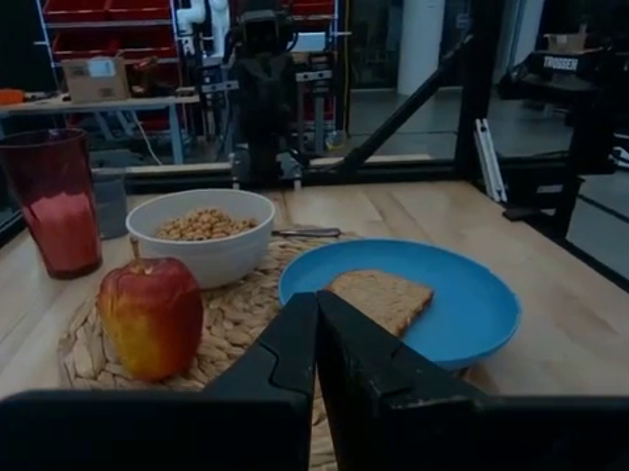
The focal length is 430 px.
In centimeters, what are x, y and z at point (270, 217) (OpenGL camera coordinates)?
(-4.3, 1.7, -41.3)

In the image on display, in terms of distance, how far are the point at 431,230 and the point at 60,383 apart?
472 mm

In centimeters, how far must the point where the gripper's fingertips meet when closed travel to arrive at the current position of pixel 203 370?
24.5

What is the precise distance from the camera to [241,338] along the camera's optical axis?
0.363 m

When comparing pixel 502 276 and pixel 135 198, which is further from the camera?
pixel 135 198

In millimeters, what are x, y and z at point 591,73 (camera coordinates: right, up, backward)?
(479, 281, -769)

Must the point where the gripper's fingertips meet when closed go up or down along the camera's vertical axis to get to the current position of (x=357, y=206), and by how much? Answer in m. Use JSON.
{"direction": "up", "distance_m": 0.067}

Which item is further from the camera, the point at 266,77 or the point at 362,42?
the point at 362,42

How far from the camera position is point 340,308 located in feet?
0.308

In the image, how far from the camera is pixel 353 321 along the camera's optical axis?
0.086 meters

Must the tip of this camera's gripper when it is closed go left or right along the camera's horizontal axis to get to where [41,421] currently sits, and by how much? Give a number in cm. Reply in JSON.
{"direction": "left", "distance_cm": 2.4}

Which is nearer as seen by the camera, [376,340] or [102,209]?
[376,340]

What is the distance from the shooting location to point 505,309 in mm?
364

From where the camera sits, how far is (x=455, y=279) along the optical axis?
0.422 metres

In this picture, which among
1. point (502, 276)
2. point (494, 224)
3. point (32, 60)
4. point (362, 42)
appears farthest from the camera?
point (362, 42)

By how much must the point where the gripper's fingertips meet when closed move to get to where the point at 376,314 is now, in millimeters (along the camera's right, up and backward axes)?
(51, -48, -260)

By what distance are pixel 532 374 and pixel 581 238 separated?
106.76 inches

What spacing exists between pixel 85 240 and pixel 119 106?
254.1 centimetres

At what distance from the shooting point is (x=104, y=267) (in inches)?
19.42

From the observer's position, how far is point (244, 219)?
48.1cm

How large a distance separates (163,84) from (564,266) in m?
2.931

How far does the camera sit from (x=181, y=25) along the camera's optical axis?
2.537 metres

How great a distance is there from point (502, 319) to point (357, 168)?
0.472 meters

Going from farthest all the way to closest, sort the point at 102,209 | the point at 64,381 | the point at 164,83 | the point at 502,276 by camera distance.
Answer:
the point at 164,83, the point at 102,209, the point at 502,276, the point at 64,381

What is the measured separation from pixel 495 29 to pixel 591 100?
245mm

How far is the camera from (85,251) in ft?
1.539

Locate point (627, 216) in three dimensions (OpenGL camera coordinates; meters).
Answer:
(2.097, 0.128, -2.992)
